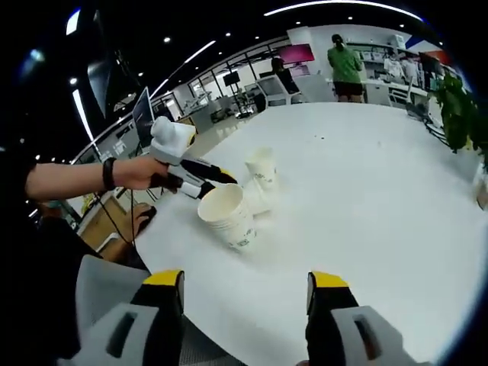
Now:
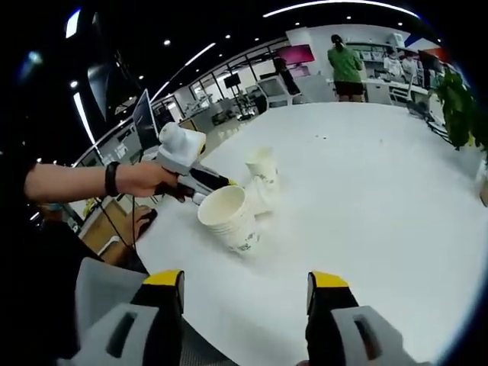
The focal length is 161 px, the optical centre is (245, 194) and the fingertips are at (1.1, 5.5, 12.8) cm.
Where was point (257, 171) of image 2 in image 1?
[256, 170]
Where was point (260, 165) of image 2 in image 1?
[259, 164]
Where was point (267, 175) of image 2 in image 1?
[265, 174]
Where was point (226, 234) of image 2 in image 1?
[225, 230]
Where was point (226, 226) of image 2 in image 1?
[225, 223]
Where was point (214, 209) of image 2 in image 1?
[214, 206]
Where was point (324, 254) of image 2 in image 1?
[321, 253]
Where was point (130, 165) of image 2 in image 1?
[127, 160]
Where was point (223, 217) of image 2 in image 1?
[222, 214]
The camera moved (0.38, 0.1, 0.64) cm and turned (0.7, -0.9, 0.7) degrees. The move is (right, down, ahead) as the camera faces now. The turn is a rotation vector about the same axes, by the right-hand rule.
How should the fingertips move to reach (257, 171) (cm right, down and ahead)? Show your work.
In image 1: (256, 170)
Lens distortion: small
Without the rotation = (256, 170) rotated by (-0.7, 0.9, -0.7) degrees = (258, 172)
Disparity in x = 258 - 257 = 1 px, too small to triangulate
Estimated depth ~ 33.7 cm
Right of the camera ~ 2.6 cm
Down from the camera ~ -5.0 cm
From the fingertips = (right, down, depth) - fingertips = (2.6, -5.0, 33.7) - (1.1, 5.5, 12.8) = (1.5, -10.5, 20.9) cm
Between the fingers? no
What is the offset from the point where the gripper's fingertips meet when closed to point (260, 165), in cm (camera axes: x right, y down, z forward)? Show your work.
In image 1: (259, 164)
Lens distortion: small
Without the rotation = (259, 164) rotated by (-0.7, 0.9, -0.7) degrees = (261, 166)
Disparity in x = 261 - 260 = 1 px, too small to triangulate
Estimated depth ~ 32.3 cm
Right of the camera ~ 3.1 cm
Down from the camera ~ -6.1 cm
From the fingertips = (right, down, depth) - fingertips = (3.1, -6.1, 32.3) - (1.1, 5.5, 12.8) = (2.0, -11.6, 19.5) cm
Between the fingers? no
